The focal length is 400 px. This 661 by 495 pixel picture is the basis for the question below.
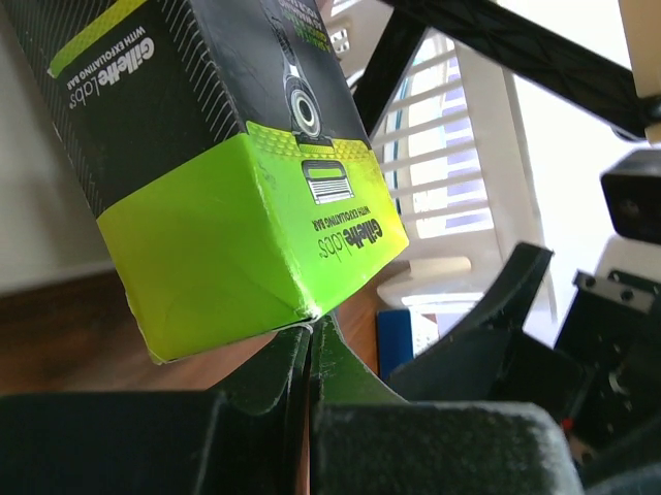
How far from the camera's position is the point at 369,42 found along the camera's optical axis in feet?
1.064

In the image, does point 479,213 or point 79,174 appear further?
point 479,213

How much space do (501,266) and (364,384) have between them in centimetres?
25.6

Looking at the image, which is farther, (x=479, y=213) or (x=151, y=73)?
(x=479, y=213)

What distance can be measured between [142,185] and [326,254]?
0.160 feet

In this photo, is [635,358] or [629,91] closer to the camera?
[635,358]

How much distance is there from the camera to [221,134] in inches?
3.59

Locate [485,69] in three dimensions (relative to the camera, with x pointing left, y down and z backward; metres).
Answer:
(-0.098, -0.119, -0.262)

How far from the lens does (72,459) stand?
0.030 meters

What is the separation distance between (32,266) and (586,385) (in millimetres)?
234

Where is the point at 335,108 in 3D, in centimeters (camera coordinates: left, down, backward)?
(0.1, -5.2, -14.6)

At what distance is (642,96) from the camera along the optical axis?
0.636ft

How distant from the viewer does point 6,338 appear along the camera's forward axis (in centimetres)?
12.4

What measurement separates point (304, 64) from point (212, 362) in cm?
14.2

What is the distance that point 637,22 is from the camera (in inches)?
7.36

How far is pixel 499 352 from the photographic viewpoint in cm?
22.1

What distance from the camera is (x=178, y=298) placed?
9.9 centimetres

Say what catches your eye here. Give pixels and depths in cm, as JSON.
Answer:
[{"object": "black razor box", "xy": [238, 186], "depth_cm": 9.1}]
